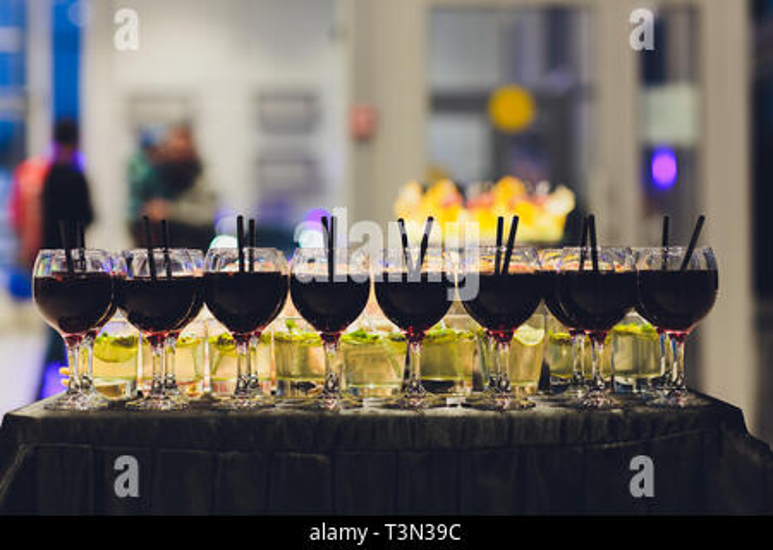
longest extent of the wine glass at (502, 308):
0.5 ft
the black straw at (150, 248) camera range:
4.5 ft
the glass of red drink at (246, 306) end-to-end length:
0.5 ft
